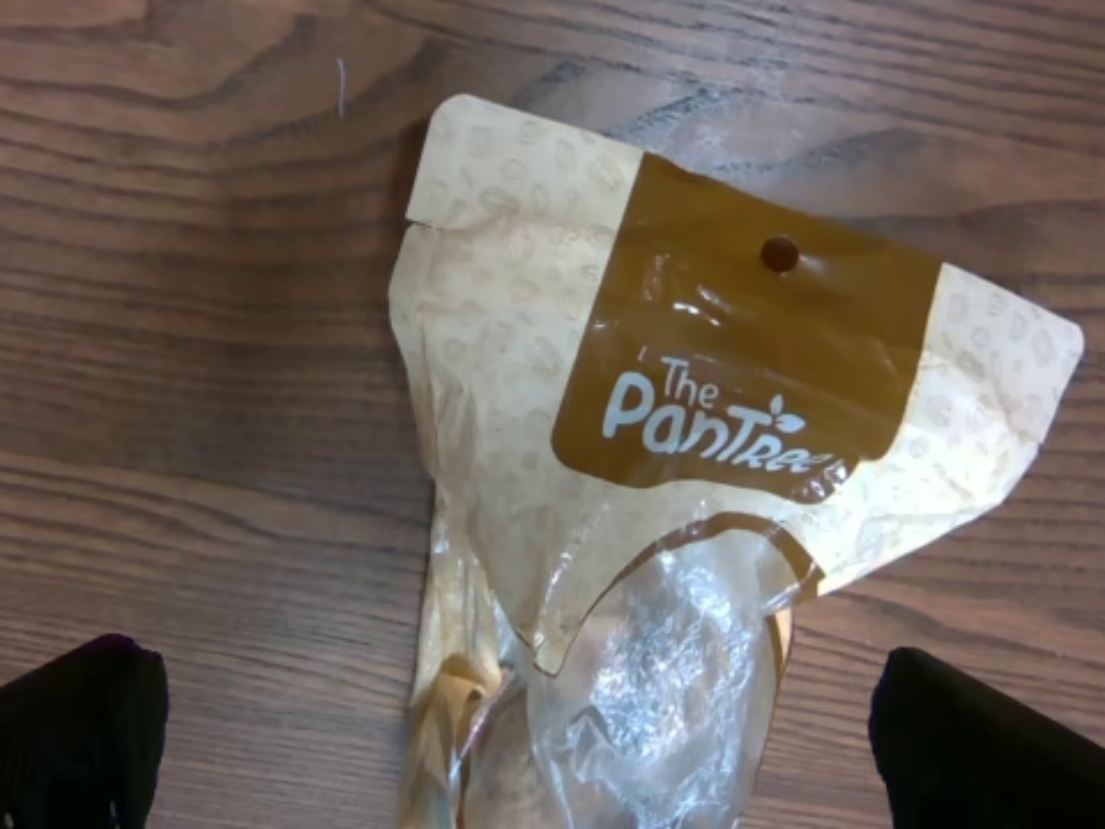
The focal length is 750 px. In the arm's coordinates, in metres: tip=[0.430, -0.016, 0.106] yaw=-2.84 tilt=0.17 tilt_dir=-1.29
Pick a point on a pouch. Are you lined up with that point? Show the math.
Pouch: pixel (740, 394)
Going straight down, the gripper lands at: (506, 494)
Offset right in the image: about 0.047 m
Offset up in the image: about 0.022 m
Image right, in the arm's axes = (cos(yaw), sin(yaw)) = (cos(-2.84), sin(-2.84)) = (-0.955, -0.297)
Image up, in the arm's axes = (-sin(yaw), cos(yaw)) = (0.297, -0.955)
Move = offset right * image right + offset up * image up = 0.047 * (-0.955, -0.297) + 0.022 * (0.297, -0.955) = (-0.038, -0.035) m
New position = tip + move = (0.430, -0.016) + (-0.038, -0.035) = (0.392, -0.051) m
Distance to move = sqrt((-0.038)^2 + (-0.035)^2) = 0.052 m
Lined up (within 0.02 m)? 0.052 >= 0.02, so no
